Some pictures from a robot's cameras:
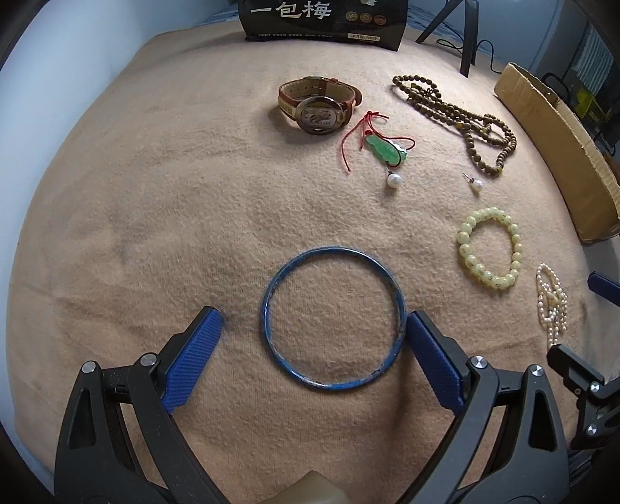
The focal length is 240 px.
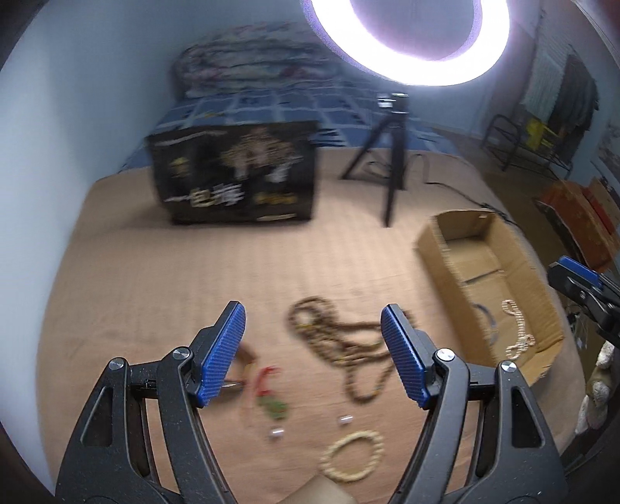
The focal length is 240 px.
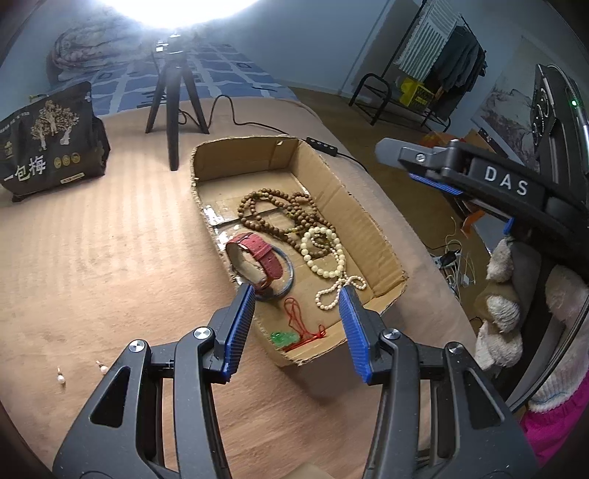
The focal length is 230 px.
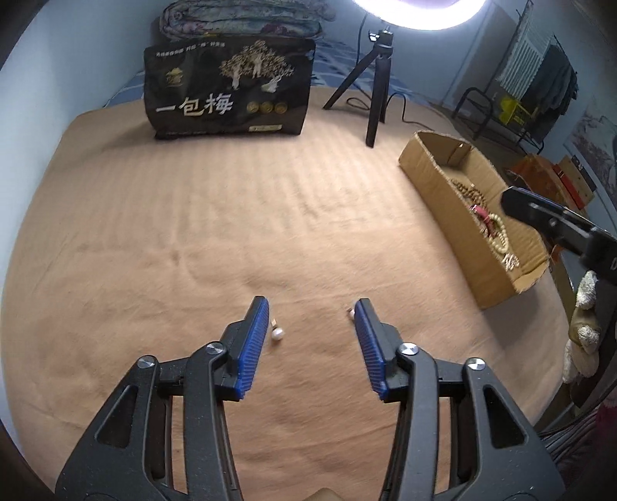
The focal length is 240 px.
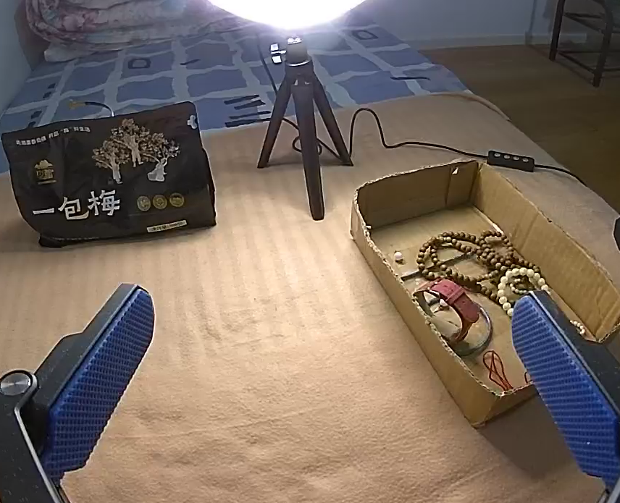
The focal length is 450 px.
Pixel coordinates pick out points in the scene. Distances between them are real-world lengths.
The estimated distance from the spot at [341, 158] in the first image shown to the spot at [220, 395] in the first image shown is 15.1 cm.
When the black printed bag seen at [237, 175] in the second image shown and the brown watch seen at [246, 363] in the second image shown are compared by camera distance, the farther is the black printed bag.
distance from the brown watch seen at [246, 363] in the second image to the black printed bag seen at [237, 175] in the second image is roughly 23.0 cm
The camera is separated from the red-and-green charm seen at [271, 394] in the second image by 20.4 cm.
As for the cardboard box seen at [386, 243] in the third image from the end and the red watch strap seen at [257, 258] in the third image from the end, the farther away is the cardboard box.
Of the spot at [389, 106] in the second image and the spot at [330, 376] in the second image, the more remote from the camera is the spot at [389, 106] in the second image.
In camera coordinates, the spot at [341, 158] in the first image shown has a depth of 14.5 cm.
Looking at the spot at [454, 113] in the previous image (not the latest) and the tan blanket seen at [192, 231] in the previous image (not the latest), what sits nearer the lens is the tan blanket seen at [192, 231] in the previous image (not the latest).
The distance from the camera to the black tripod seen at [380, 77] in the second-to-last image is 29.9 cm.
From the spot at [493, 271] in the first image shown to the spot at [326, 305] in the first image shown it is 10.6 cm.
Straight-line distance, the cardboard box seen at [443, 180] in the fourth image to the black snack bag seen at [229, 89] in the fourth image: 30.2 cm.
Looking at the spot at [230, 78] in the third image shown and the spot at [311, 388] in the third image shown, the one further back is the spot at [230, 78] in the third image shown.
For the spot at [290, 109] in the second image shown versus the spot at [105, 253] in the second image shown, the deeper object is the spot at [290, 109] in the second image shown.
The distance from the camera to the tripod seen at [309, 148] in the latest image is 50.2 cm.
